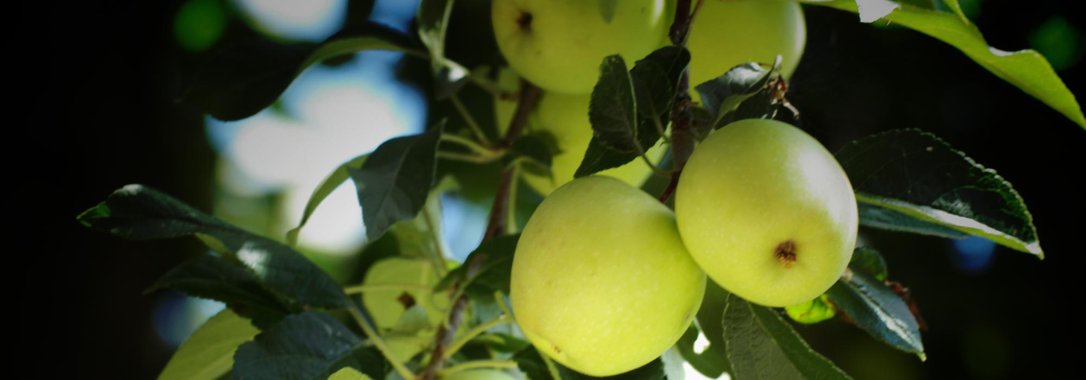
Q1. Quick sanity check: the green leaf near 221,239 more than 0.2 meters out from the camera? Write 1 for yes and 0 for no.
A1. 1

Q2. Is the camera closer to pixel 552,61 than to pixel 535,258? Write 1 for yes and 0 for no.
A2. 0

Q3. I want to know how far the green apple near 766,213 is from the camera. (in meters) Number only.
A3. 0.281

Q4. How far away does pixel 590,250 sit from the point where this was shot? (in meters) Number only.
A4. 0.298

Q5. camera to pixel 813,222 distance pls
(in meters) Number only.
A5. 0.281

